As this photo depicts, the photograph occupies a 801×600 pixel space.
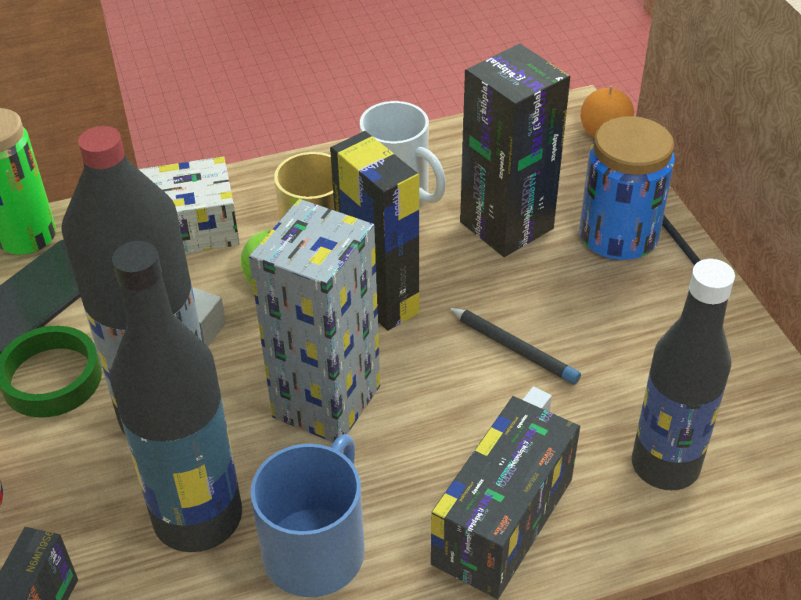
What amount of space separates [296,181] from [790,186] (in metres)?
0.503

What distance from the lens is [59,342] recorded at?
44.02 inches

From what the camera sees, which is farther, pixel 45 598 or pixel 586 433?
pixel 586 433

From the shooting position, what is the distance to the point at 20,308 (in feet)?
3.777

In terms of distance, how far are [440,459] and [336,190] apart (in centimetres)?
26.4

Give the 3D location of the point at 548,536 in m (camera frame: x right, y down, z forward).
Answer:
(0.123, 0.196, 0.972)

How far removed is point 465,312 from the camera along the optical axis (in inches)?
44.61

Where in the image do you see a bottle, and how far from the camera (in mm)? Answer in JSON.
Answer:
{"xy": [686, 384], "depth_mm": 904}

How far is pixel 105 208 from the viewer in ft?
2.826

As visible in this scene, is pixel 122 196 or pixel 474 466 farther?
pixel 474 466

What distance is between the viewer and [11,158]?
3.696ft

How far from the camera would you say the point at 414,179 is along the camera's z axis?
3.361 feet

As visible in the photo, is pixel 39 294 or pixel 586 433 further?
pixel 39 294

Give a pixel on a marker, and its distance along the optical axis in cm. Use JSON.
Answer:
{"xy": [519, 346], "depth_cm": 110.3}

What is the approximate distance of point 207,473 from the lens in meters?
0.902

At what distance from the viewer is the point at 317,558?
897 millimetres

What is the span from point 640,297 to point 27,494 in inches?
23.72

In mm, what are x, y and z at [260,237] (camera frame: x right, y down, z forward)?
(-136, -61, 1146)

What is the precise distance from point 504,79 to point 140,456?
1.584 ft
